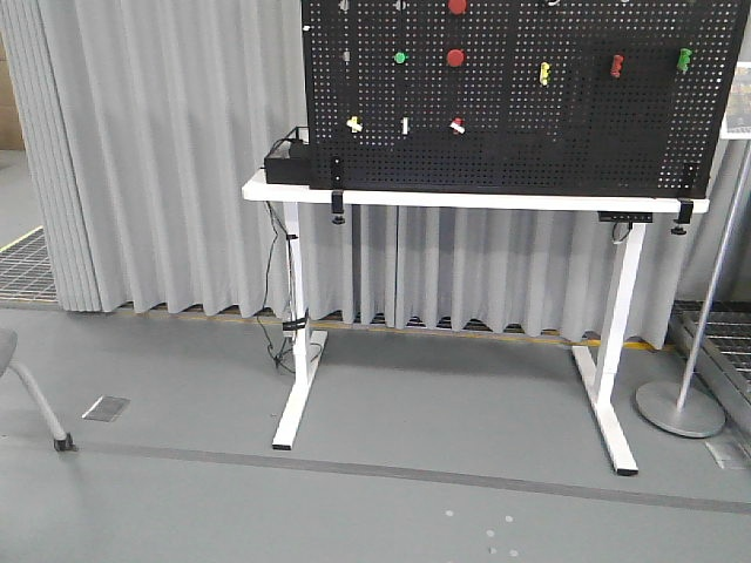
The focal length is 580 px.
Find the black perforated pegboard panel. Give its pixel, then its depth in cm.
(519, 96), 137.6 cm
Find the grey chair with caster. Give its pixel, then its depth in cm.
(8, 337), 160.5 cm
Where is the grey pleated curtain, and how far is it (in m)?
(155, 117), 2.220 m
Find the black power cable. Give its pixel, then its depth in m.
(277, 229), 2.280 m
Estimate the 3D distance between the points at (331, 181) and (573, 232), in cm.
111.8
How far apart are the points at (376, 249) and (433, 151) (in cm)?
93.0
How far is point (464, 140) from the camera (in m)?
1.418
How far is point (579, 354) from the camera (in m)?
2.296
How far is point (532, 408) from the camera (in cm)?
204.3
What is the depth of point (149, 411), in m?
2.054
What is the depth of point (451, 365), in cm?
222.9
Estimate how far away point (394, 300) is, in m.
2.355
